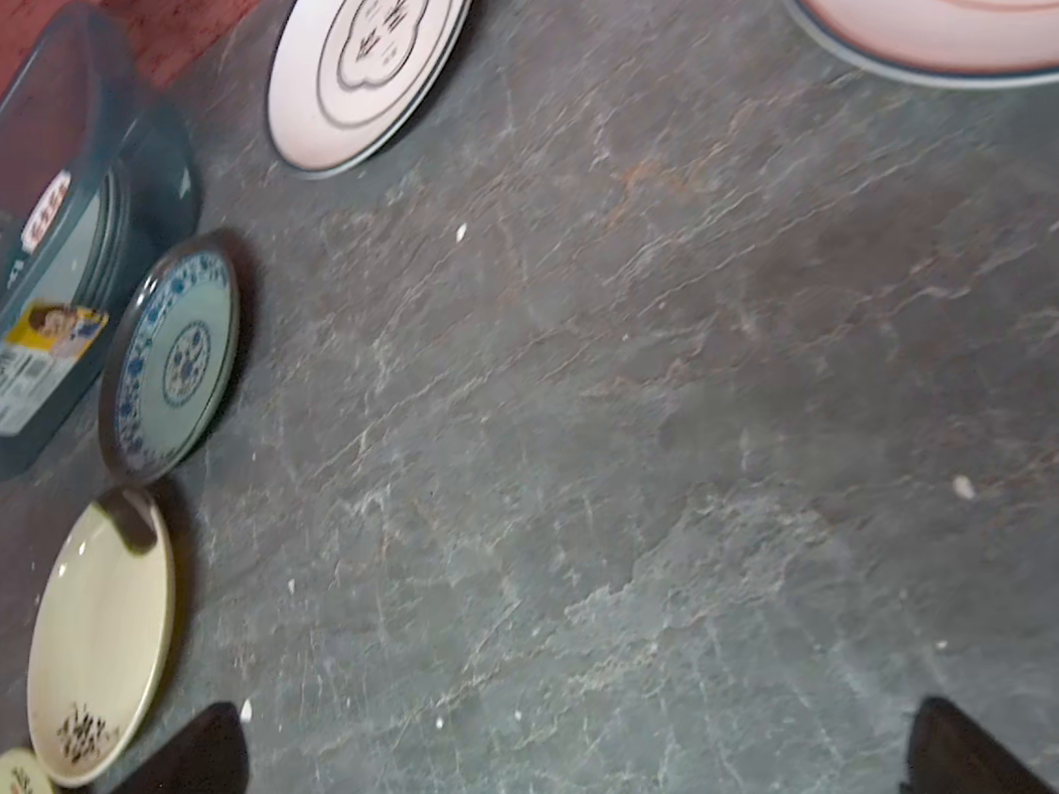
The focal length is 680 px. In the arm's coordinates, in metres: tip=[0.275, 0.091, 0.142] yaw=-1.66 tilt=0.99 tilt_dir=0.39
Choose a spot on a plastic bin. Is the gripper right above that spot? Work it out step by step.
Plastic bin: pixel (69, 198)
Spot straight below the gripper: (817, 690)
Gap right in the picture: about -0.373 m
Gap up in the picture: about 0.242 m
Picture right, in the arm's axes = (cos(yaw), sin(yaw)) = (cos(-1.66), sin(-1.66)) = (-0.089, -0.996)
Picture up, in the arm's axes = (-sin(yaw), cos(yaw)) = (0.996, -0.089)
Move = gap right * picture right + gap up * picture up = -0.373 * (-0.089, -0.996) + 0.242 * (0.996, -0.089) = (0.274, 0.350) m
Goal = tip + move = (0.275, 0.091) + (0.274, 0.350) = (0.549, 0.441) m
Distance to move = sqrt(0.274^2 + 0.350^2) = 0.444 m
Lined up (within 0.02 m)? 0.444 >= 0.02, so no
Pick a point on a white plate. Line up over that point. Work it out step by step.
White plate: pixel (379, 10)
Spot straight below the gripper: (817, 690)
Gap right in the picture: about -0.208 m
Gap up in the picture: about 0.347 m
Picture right, in the arm's axes = (cos(yaw), sin(yaw)) = (cos(-1.66), sin(-1.66)) = (-0.089, -0.996)
Picture up, in the arm's axes = (-sin(yaw), cos(yaw)) = (0.996, -0.089)
Move = gap right * picture right + gap up * picture up = -0.208 * (-0.089, -0.996) + 0.347 * (0.996, -0.089) = (0.364, 0.176) m
Goal = tip + move = (0.275, 0.091) + (0.364, 0.176) = (0.639, 0.267) m
Distance to move = sqrt(0.364^2 + 0.176^2) = 0.404 m
Lined up before moving (within 0.02 m)? 0.404 >= 0.02, so no
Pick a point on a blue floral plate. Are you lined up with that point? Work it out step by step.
Blue floral plate: pixel (170, 358)
Spot straight below the gripper: (817, 690)
Gap right in the picture: about -0.392 m
Gap up in the picture: about 0.178 m
Picture right, in the arm's axes = (cos(yaw), sin(yaw)) = (cos(-1.66), sin(-1.66)) = (-0.089, -0.996)
Picture up, in the arm's axes = (-sin(yaw), cos(yaw)) = (0.996, -0.089)
Move = gap right * picture right + gap up * picture up = -0.392 * (-0.089, -0.996) + 0.178 * (0.996, -0.089) = (0.212, 0.375) m
Goal = tip + move = (0.275, 0.091) + (0.212, 0.375) = (0.487, 0.466) m
Distance to move = sqrt(0.212^2 + 0.375^2) = 0.431 m
Lined up (within 0.02 m)? 0.431 >= 0.02, so no
